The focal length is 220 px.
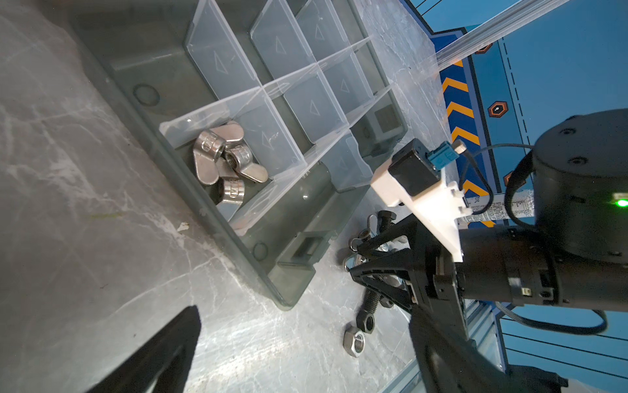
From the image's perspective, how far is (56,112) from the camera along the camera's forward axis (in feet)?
0.422

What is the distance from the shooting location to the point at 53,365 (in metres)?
0.113

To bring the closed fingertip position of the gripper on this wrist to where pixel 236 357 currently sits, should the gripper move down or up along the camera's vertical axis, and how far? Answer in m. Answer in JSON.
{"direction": "down", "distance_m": 0.068}

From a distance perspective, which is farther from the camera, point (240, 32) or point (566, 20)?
point (566, 20)

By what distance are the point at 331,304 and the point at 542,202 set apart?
19.2 centimetres

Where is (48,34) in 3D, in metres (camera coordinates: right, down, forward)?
(-0.155, -0.089, 0.132)

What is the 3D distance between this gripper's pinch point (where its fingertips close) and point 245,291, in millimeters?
105

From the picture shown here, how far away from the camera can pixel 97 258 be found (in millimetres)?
130

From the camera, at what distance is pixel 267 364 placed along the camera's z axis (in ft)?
0.607

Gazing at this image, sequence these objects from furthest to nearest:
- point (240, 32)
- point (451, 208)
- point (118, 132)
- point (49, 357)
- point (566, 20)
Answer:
point (566, 20)
point (240, 32)
point (451, 208)
point (118, 132)
point (49, 357)

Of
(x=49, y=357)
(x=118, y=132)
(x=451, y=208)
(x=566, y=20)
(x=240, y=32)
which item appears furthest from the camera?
(x=566, y=20)

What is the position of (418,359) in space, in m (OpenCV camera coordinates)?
(0.046, 0.064, 0.090)

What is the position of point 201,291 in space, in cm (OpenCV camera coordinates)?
(-7.7, 6.8, 16.2)

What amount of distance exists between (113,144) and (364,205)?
272 mm

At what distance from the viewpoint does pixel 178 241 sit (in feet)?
0.520

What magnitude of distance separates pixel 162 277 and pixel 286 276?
87mm

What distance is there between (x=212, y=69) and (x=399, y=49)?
481 millimetres

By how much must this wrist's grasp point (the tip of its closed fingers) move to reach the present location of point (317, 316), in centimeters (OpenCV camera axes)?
(1.2, 6.8, 13.2)

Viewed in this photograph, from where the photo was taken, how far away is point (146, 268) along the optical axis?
0.472 feet

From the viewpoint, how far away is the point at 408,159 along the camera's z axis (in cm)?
16.5

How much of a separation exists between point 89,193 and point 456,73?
927 millimetres

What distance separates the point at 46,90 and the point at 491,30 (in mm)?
911

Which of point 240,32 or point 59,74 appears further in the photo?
point 240,32

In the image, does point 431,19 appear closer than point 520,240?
No

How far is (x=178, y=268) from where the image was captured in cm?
15.6

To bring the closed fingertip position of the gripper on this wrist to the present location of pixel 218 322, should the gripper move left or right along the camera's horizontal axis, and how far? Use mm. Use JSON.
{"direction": "left", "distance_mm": 65}

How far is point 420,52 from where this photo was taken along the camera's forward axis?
1.939 ft
